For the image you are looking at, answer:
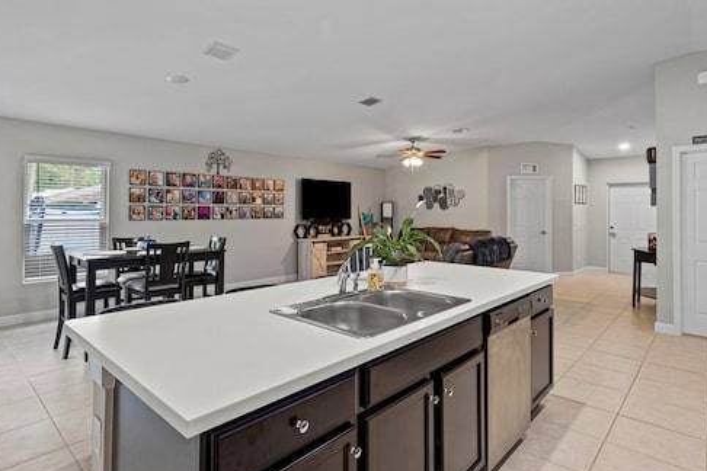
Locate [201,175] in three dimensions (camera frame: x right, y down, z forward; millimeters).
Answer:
(-2482, -993, 6393)

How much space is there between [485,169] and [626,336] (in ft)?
15.5

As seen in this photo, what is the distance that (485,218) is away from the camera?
27.2 feet

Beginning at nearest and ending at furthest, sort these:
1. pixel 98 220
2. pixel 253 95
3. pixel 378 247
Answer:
1. pixel 378 247
2. pixel 253 95
3. pixel 98 220

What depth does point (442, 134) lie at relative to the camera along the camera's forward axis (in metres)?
6.53

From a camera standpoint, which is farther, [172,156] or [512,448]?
[172,156]

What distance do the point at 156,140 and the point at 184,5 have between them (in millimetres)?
3937

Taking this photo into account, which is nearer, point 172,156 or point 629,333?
point 629,333

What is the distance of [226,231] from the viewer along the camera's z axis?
22.2ft

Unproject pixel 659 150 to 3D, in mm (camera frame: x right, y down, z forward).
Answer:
(3072, -867, 4123)

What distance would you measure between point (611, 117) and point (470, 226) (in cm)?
338

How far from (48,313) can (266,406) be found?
17.5ft

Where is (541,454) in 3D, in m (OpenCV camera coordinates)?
(0.98, 1.14, 2.20)

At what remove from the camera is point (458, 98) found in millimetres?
4557

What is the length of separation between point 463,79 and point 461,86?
0.22 m

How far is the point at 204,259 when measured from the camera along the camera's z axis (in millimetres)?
4348

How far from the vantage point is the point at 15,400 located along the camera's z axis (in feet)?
8.85

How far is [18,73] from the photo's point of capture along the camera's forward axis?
319 centimetres

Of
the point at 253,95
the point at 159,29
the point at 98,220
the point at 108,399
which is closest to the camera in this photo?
the point at 108,399

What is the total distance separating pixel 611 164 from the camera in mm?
8732

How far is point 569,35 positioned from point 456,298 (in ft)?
8.30

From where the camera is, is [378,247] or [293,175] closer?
[378,247]

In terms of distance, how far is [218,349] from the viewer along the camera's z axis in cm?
120
